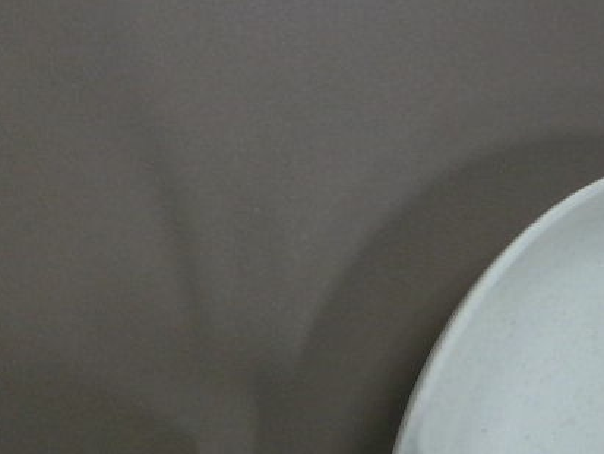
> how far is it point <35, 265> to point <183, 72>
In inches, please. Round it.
2 inches.
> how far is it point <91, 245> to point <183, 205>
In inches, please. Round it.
1 inch.
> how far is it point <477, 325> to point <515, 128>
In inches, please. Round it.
2 inches.
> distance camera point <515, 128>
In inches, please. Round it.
8 inches.
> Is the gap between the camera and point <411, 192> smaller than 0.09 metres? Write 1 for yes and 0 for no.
0
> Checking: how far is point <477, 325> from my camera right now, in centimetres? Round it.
17 centimetres.
